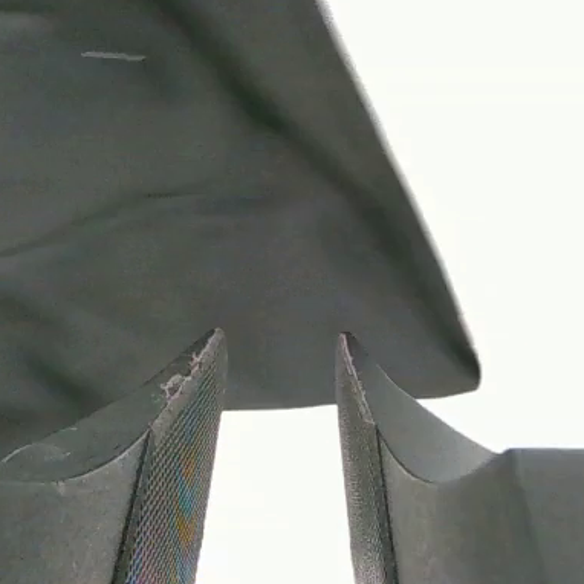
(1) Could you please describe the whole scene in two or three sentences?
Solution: A piece of dark grey fabric with soft creases lies on a plain white surface, with one of its corners towards the lower right. Two grey gripper fingers with textured inner faces reach in from the bottom of the view. There is a short, light-coloured mark on the fabric near the upper left.
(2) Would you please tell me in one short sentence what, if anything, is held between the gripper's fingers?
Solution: The gripper's fingers are open, and nothing appears to be held between them.
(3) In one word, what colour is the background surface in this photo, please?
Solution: White
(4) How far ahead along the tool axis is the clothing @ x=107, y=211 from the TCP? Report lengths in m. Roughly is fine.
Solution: 0.06
